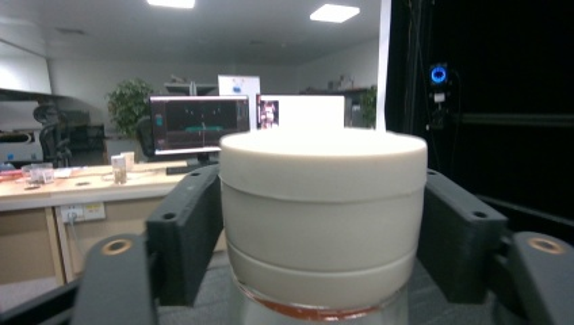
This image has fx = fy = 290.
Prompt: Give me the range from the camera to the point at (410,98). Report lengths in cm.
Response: roughly 126.3 cm

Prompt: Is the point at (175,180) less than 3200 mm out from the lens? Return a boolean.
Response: true

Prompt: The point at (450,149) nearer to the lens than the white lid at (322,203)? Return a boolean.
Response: false

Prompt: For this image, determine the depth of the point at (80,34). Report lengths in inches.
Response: roughly 135.6 in

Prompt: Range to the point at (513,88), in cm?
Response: roughly 100.1 cm

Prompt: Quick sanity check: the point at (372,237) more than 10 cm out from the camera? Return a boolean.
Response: false

